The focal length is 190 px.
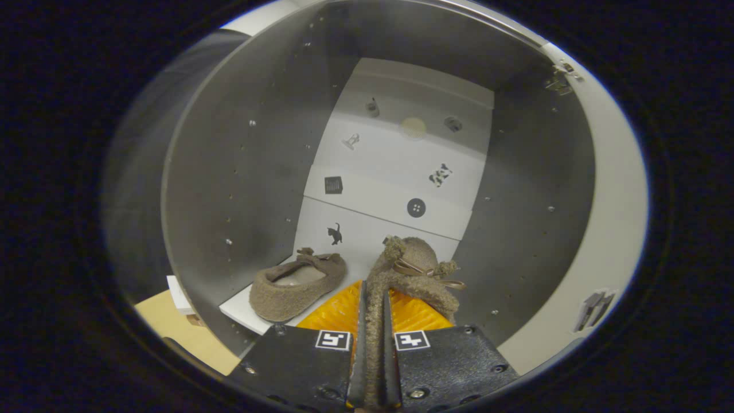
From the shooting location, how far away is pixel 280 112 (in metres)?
0.206

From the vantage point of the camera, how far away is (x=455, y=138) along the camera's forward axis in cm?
34.5

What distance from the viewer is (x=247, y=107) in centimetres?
14.3

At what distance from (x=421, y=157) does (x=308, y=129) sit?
0.232 metres

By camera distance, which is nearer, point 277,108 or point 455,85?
point 277,108

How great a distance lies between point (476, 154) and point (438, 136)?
0.318 feet

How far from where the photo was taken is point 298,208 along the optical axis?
1.225 ft

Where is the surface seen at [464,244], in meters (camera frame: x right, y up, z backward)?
(0.193, -0.087, -0.348)

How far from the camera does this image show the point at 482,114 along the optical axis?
32.8cm

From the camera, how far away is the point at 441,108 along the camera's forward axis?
1.109 feet

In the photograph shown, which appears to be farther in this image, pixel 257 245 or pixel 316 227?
pixel 316 227

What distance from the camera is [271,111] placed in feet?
0.615

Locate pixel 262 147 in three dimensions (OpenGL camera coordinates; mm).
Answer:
(-149, 96, -206)

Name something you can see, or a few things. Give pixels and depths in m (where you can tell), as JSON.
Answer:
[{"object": "hinge", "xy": [559, 80]}, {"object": "white back panel", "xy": [395, 172], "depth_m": 0.365}, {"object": "brown fuzzy shoe", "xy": [409, 270]}, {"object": "open shoe cabinet", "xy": [241, 189], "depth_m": 0.194}]

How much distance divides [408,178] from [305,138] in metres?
0.220

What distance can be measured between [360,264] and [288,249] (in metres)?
0.167

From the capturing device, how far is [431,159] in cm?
35.6
